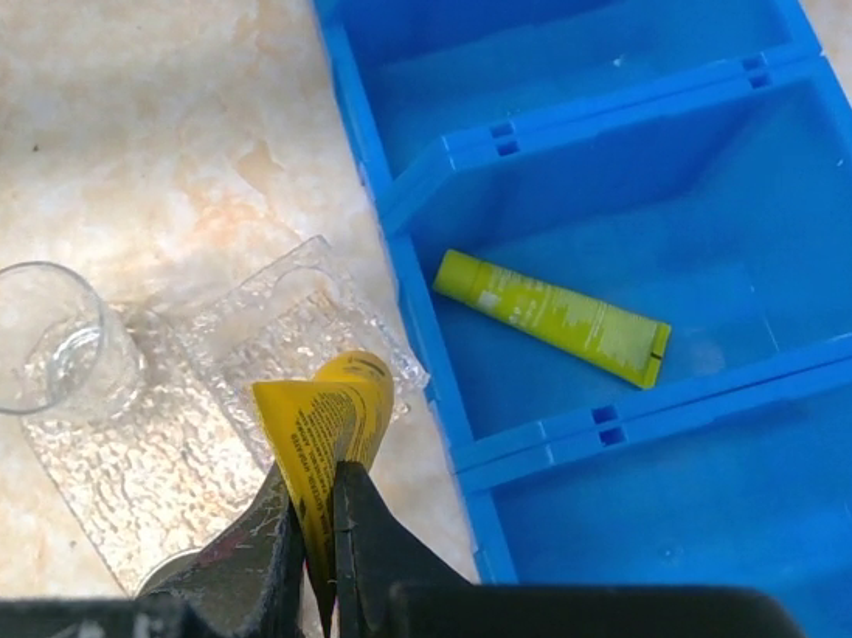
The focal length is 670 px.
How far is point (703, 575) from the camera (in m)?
0.39
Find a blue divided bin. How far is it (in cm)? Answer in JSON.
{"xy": [696, 205], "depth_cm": 44.1}
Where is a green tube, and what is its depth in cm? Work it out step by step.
Pixel: (618, 340)
Endpoints: (437, 278), (662, 358)
Apparent size = √((662 − 437)² + (358 − 278)²) = 239 px
Real size ≈ 14.9 cm
Distance = focal length × real size ÷ apparent size = 670 × 14.9 ÷ 239 = 41.8 cm
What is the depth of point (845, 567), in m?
0.39
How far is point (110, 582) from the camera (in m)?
0.41
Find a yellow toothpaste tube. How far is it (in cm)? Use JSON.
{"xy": [325, 415], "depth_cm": 13.5}
